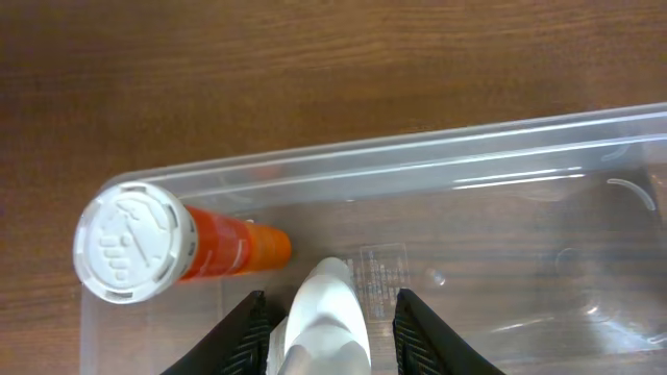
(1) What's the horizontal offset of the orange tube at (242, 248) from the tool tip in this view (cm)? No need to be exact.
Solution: 4 cm to the left
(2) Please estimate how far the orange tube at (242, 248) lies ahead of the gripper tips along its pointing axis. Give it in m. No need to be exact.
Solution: ~0.05 m
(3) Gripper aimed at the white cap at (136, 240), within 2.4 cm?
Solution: no
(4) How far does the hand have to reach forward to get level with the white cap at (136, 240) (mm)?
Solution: ~7 mm
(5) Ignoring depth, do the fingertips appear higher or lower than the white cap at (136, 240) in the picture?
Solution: lower
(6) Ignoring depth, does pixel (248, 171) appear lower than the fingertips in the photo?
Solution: no
